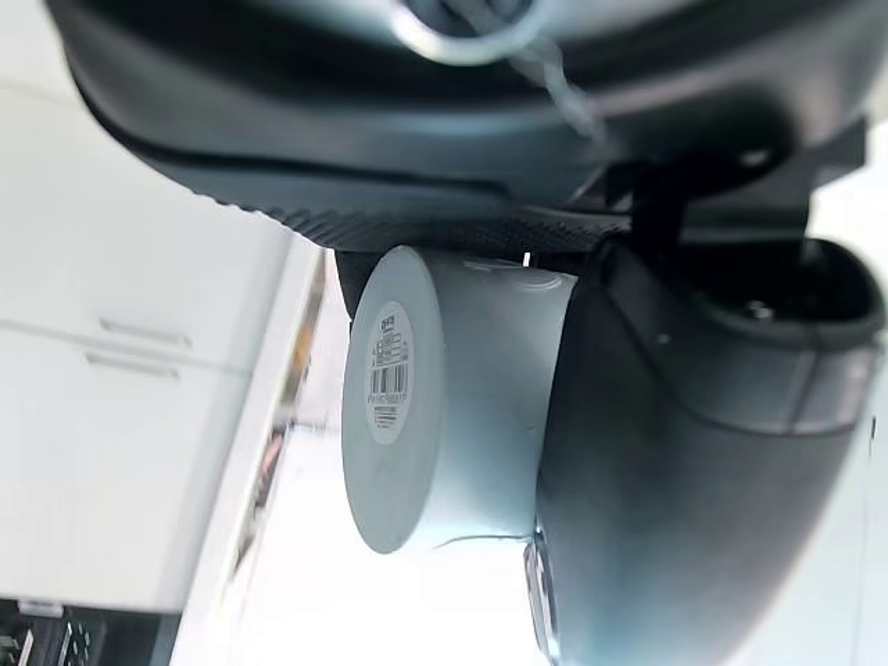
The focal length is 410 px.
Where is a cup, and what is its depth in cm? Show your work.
Location: (487, 403)
Endpoints: (420, 548), (472, 259)
Apparent size = sqrt((472 - 420)^2 + (548 - 259)^2) = 294 px
Real size ≈ 5.5 cm
Distance = focal length * real size / apparent size = 410 * 5.5 / 294 = 7.7 cm
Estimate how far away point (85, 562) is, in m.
0.635
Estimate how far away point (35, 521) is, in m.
0.620
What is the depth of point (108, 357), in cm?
66.5
